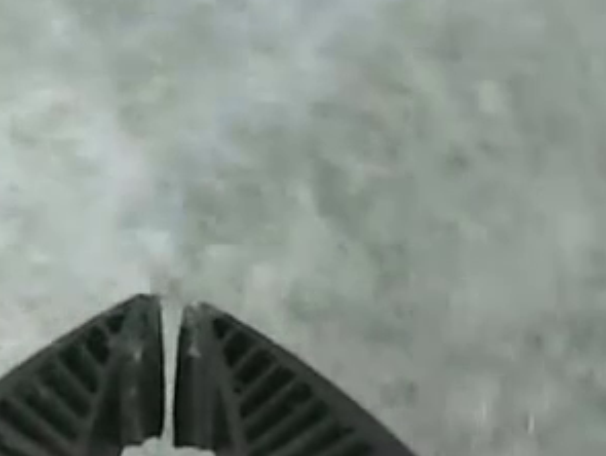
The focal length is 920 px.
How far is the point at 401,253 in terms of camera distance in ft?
0.479

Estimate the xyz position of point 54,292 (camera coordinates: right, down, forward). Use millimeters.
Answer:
(-38, 10, 140)

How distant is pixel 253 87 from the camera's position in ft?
0.447

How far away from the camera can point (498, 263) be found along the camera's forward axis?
148 millimetres

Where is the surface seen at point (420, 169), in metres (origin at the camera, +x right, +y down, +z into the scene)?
(0.018, -0.009, 0.143)

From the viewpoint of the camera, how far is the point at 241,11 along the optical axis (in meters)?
0.133

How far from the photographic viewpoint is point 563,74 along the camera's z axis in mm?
141

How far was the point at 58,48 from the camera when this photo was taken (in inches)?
5.16

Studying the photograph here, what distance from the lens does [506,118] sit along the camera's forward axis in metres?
0.142

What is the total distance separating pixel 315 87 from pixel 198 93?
0.017m

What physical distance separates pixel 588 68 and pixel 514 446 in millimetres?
62

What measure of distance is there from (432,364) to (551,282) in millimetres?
23

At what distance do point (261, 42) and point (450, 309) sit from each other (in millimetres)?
52

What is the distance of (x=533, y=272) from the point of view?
149 mm

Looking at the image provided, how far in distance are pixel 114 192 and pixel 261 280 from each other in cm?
2.7

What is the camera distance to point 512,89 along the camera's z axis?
5.55 inches

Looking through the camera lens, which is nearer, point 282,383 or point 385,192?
point 282,383

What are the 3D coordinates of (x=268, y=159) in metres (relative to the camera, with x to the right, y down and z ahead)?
(-0.005, -0.010, 0.139)

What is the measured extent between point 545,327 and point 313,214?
0.042 metres
